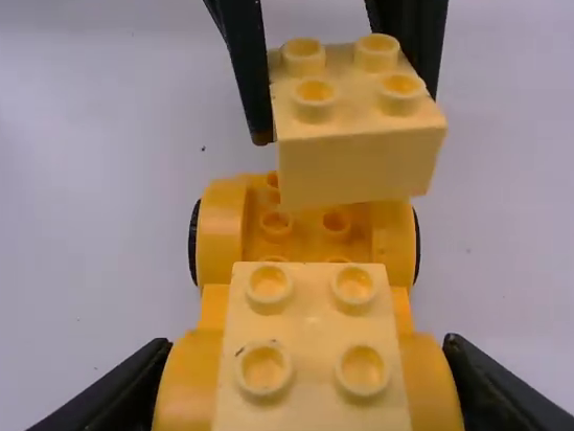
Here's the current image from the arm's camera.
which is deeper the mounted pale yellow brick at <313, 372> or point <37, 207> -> point <37, 207>
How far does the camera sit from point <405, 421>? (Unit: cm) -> approximately 6.5cm
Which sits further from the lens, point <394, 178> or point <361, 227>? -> point <361, 227>
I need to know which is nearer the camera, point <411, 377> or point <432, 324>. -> point <411, 377>
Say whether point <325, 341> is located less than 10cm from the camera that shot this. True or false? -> true
